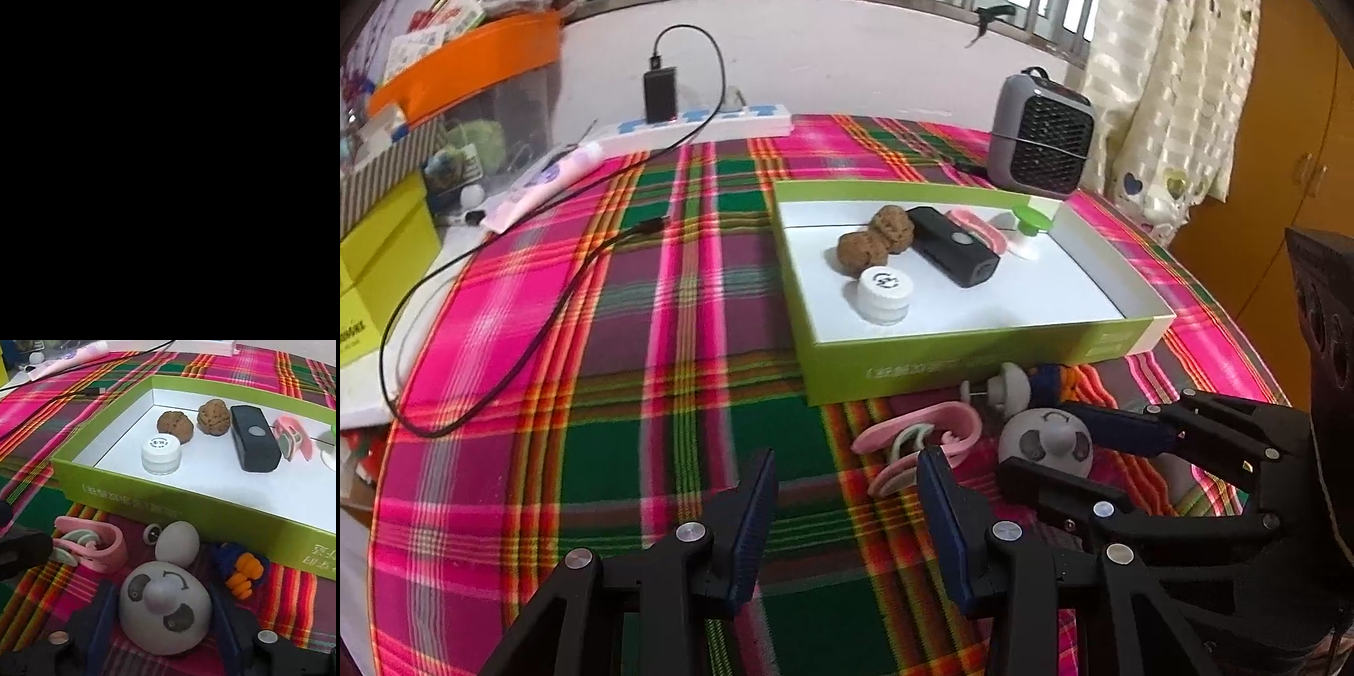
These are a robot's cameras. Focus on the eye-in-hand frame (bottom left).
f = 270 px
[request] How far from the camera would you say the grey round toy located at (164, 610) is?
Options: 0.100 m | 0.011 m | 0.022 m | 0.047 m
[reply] 0.100 m
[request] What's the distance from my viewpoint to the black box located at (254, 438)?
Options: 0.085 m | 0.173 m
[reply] 0.173 m
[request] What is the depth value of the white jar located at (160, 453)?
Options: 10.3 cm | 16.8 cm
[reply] 16.8 cm
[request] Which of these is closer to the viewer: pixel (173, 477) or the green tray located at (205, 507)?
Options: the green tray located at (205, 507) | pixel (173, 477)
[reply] the green tray located at (205, 507)
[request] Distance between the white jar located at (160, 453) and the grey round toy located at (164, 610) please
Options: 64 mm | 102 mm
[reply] 102 mm
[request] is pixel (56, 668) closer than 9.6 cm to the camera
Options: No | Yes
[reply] Yes
